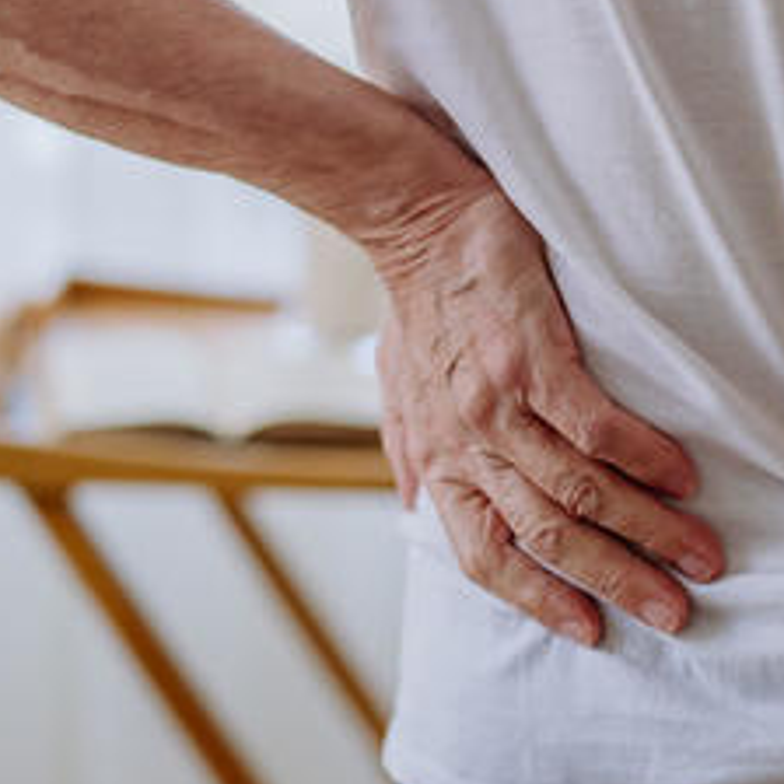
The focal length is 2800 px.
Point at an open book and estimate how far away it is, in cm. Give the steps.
Pixel: (204, 379)
Opposite edges: (33, 369), (379, 390)
Size in pixels = √((379 − 33)² + (390 − 369)²) = 347 px
Real size ≈ 24.0 cm
Distance from the camera = focal length × real size / size in pixels = 2800 × 24.0 / 347 = 193.7 cm
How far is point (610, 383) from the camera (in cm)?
110.7
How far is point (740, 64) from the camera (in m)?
1.05
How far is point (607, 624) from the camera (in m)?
1.10
